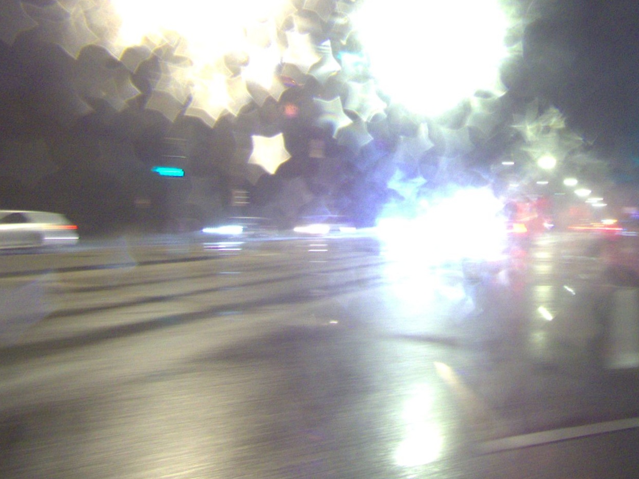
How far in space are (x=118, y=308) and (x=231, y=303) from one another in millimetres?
1597

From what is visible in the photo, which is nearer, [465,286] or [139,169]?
[465,286]

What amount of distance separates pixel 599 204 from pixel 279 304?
142ft

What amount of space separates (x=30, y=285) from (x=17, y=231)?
31.9 feet

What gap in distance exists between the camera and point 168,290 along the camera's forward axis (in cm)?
920

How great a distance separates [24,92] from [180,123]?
26.6m

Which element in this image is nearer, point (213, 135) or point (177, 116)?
point (177, 116)

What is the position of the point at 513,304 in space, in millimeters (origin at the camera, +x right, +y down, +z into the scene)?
(3327, 1080, 8442)

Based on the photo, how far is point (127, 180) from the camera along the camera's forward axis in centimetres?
4193

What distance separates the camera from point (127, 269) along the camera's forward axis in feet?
39.8

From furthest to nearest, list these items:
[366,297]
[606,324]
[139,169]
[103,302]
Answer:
[139,169] > [366,297] > [103,302] > [606,324]

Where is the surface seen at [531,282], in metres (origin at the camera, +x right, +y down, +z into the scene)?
(4.90, 0.96, 11.32)

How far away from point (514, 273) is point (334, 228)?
2325cm

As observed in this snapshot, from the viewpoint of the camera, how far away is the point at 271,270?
12.3 metres

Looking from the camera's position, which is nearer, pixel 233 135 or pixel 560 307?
pixel 560 307

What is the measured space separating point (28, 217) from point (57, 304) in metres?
11.9

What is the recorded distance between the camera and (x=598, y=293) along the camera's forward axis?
991cm

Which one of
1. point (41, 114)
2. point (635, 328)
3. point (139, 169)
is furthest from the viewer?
point (139, 169)

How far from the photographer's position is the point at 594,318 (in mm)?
7354

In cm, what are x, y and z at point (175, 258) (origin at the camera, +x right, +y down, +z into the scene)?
(-394, 50, 1457)

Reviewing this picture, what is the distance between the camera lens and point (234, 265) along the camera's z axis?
13420 millimetres

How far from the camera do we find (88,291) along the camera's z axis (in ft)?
28.6

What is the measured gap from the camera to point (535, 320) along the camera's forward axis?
23.6ft
